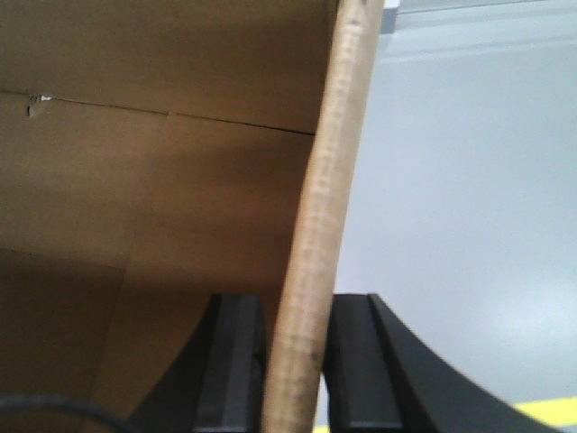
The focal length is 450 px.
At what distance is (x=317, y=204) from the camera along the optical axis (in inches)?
4.18

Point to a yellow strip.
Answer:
[551, 410]

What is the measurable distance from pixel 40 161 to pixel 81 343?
14.9 centimetres

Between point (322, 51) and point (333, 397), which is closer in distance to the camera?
point (333, 397)

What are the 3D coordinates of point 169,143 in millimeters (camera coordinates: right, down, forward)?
(-92, -45, 349)

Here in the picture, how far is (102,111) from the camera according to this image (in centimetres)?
35.8

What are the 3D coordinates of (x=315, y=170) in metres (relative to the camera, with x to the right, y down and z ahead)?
(0.007, -0.008, 0.109)

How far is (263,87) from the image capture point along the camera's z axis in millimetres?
275

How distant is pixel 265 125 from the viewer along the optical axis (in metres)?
0.33

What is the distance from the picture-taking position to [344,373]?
0.272 ft

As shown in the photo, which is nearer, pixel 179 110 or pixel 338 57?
pixel 338 57

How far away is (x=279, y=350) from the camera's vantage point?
0.09m

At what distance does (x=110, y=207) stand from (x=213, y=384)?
0.30 meters

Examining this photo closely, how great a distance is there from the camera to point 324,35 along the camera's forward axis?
0.674ft

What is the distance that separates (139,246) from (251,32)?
7.66 inches

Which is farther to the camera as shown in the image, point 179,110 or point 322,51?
point 179,110

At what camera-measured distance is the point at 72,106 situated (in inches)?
14.02
